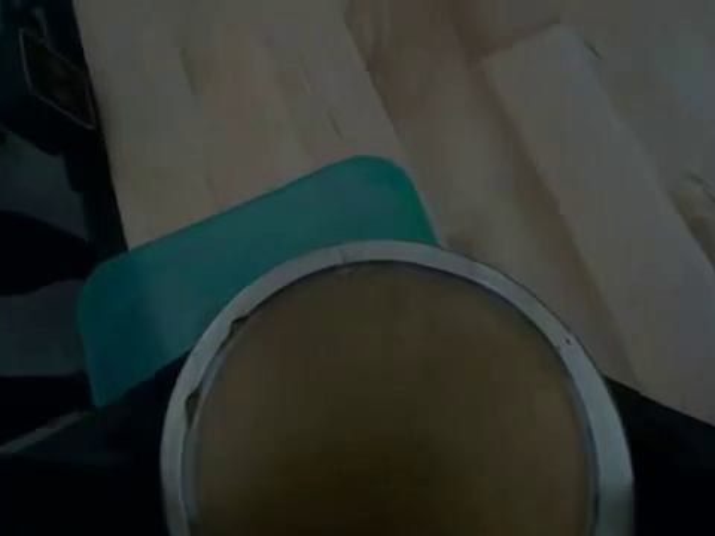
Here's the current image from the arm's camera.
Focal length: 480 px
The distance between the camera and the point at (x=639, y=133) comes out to 0.220 m.
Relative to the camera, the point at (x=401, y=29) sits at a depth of 0.252 m.
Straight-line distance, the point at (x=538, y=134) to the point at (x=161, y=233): 0.190 m.
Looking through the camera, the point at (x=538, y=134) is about 0.227 m away.
